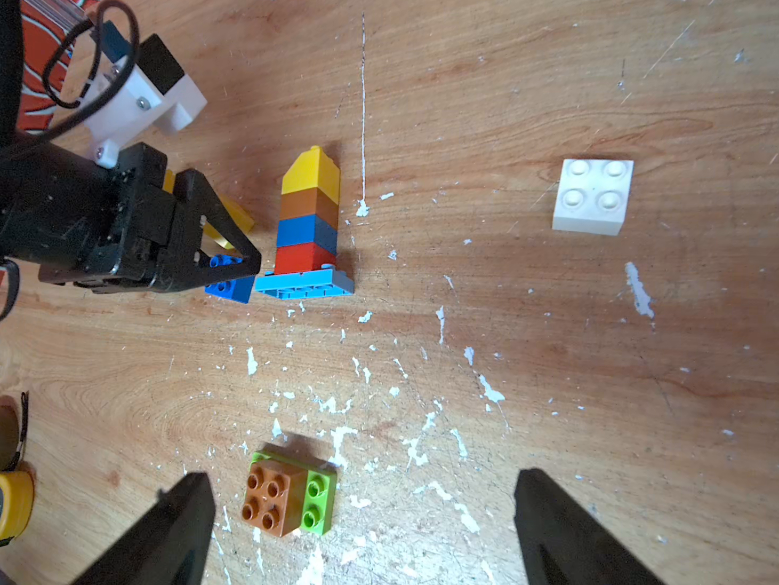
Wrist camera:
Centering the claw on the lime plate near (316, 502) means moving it three centimetres left and thirteen centimetres down.
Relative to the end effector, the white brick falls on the right.
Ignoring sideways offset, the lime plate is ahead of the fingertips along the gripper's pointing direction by eight centimetres.
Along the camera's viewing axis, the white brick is nineteen centimetres out.
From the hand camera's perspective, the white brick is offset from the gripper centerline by four centimetres up.
